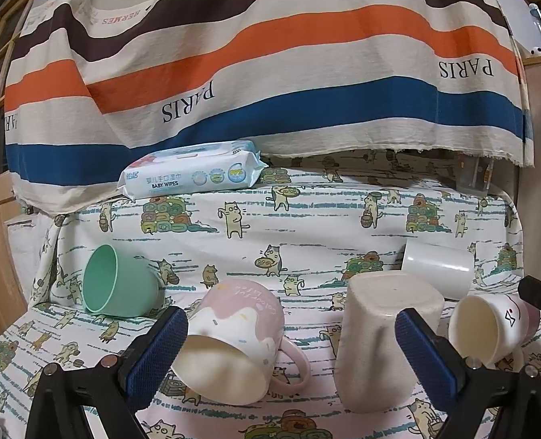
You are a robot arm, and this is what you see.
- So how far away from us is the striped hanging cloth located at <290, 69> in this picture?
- About 34 cm
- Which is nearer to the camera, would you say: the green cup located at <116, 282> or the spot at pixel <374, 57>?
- The green cup located at <116, 282>
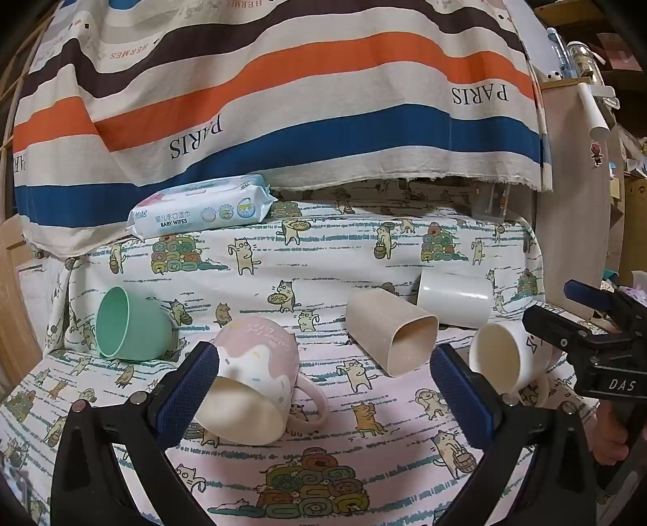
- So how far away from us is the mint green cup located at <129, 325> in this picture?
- About 22 cm
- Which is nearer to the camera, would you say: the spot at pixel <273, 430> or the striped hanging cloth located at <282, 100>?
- The spot at pixel <273, 430>
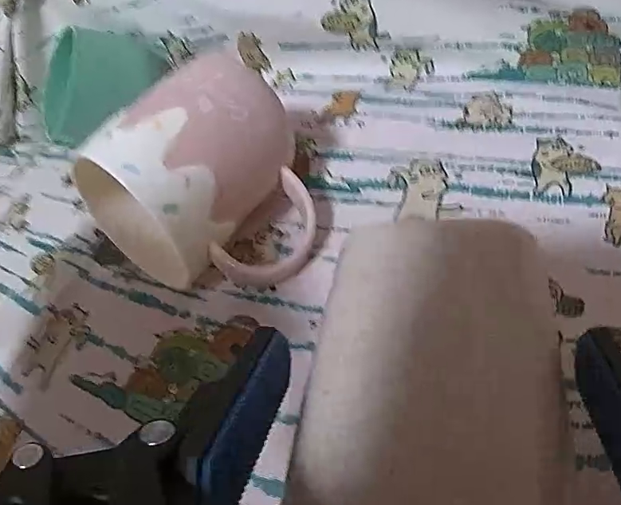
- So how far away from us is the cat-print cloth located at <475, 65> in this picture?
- About 31 cm
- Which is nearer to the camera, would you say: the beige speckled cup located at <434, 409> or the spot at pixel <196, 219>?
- The beige speckled cup located at <434, 409>
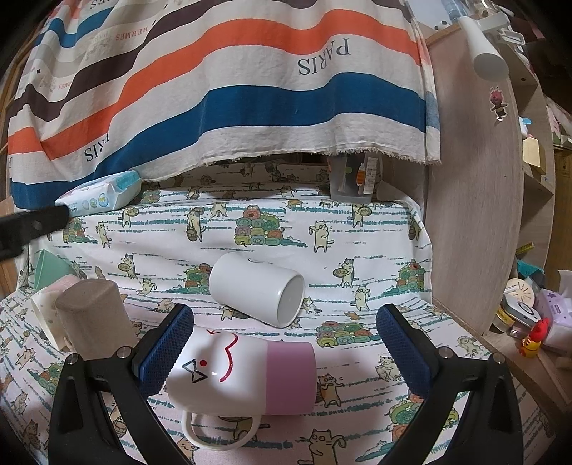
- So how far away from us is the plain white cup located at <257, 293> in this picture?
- About 26 cm
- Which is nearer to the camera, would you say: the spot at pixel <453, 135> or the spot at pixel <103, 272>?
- The spot at pixel <453, 135>
